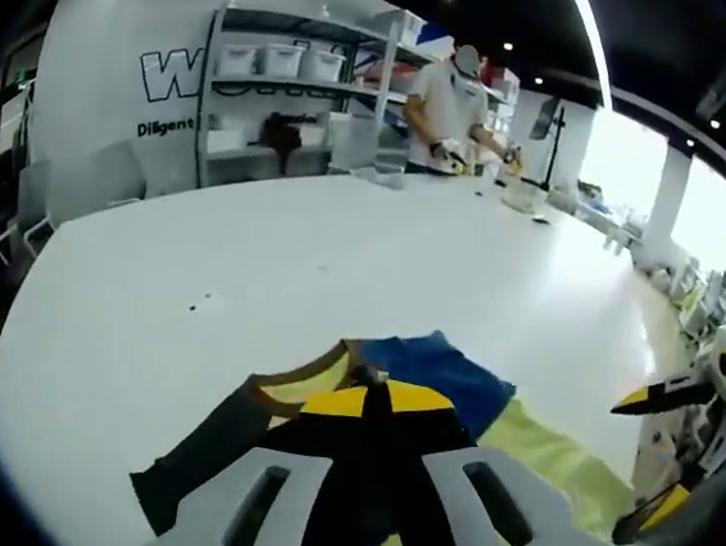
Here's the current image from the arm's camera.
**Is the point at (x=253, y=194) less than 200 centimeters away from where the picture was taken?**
Yes.

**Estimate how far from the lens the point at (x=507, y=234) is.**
76.2 centimeters.

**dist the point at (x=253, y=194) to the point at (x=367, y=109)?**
257.3 centimeters.

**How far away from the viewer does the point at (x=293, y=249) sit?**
50.5 centimeters.

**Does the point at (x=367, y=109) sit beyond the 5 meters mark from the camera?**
No.

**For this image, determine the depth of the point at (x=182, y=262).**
41.5 centimeters.

